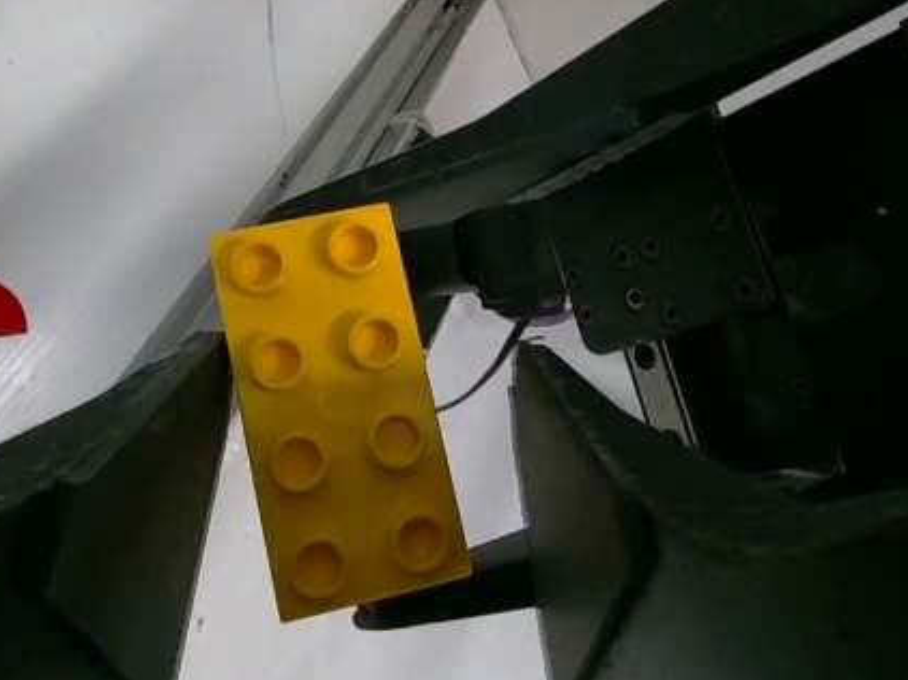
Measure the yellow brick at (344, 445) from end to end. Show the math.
True span ~ 6.3 cm
Edges: (297, 220), (377, 599)
Span in pixels = sqrt((377 - 297)**2 + (599 - 220)**2) = 387 px
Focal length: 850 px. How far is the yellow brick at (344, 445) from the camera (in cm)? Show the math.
Depth = focal length * true span / span in pixels = 850 * 6.3 / 387 = 13.8 cm
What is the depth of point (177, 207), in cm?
43.5
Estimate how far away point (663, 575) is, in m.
0.06
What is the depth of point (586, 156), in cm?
17.1
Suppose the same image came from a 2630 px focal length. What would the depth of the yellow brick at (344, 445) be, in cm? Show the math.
Depth = focal length * true span / span in pixels = 2630 * 6.3 / 387 = 42.8 cm
